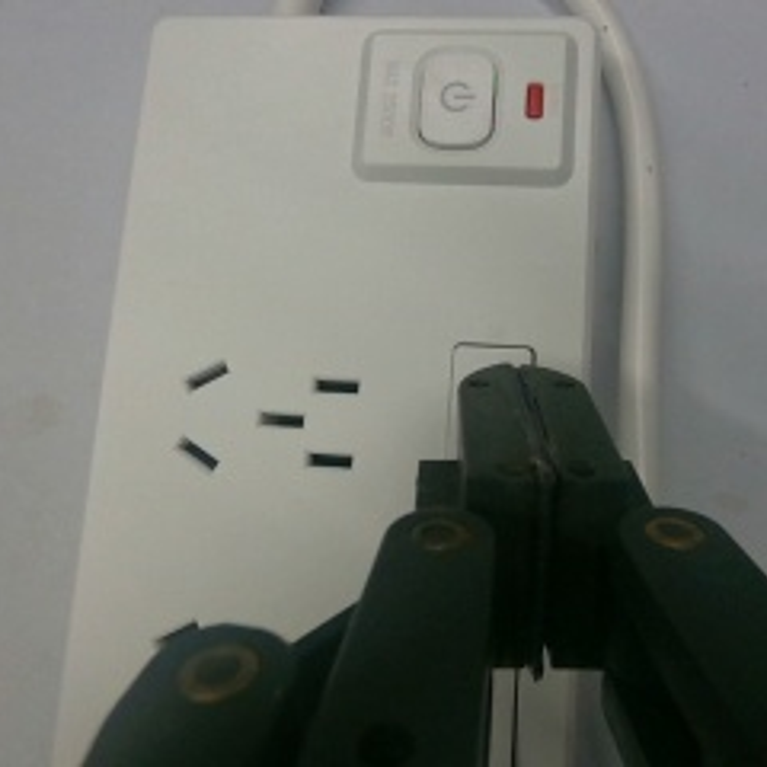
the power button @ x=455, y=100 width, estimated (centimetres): 1.4
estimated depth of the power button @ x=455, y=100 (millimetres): 122
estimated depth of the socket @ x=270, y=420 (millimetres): 119
